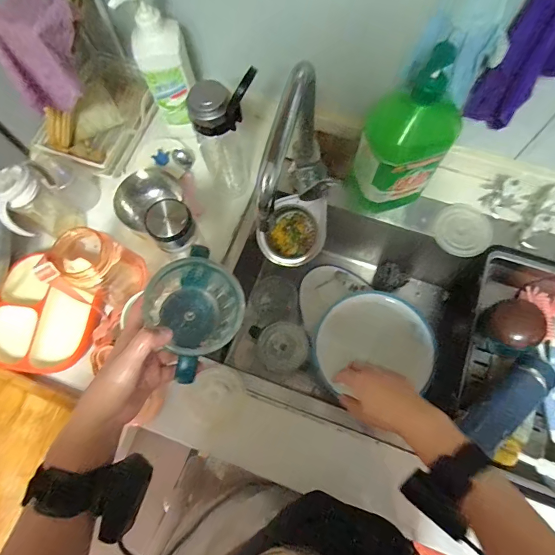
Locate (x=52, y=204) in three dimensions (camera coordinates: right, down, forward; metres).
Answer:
(-0.425, -0.139, 0.695)

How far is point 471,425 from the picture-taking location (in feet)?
1.860

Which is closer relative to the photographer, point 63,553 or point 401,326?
point 63,553

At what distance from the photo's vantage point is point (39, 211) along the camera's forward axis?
675 millimetres

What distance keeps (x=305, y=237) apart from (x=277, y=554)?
1.790ft

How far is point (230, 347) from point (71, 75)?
1.870 feet

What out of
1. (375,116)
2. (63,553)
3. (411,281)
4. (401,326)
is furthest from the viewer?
(411,281)

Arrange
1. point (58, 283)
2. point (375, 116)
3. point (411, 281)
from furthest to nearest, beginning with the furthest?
1. point (411, 281)
2. point (375, 116)
3. point (58, 283)

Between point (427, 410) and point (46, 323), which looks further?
point (46, 323)

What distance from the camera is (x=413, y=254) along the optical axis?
0.837m

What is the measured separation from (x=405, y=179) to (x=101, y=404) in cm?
52.5

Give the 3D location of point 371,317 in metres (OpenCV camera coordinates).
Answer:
(0.198, 0.085, 0.777)

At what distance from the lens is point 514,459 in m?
0.569

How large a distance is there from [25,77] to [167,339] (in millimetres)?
502

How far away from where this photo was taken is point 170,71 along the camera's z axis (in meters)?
0.621

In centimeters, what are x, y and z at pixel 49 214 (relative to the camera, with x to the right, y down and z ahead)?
(-43.3, -12.0, 70.0)

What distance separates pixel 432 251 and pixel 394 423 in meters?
0.500

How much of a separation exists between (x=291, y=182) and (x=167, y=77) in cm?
28.6

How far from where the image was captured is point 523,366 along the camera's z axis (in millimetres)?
616

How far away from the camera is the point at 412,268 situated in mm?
845

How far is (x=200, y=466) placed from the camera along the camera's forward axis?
744mm

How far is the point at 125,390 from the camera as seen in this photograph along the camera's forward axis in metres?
0.336
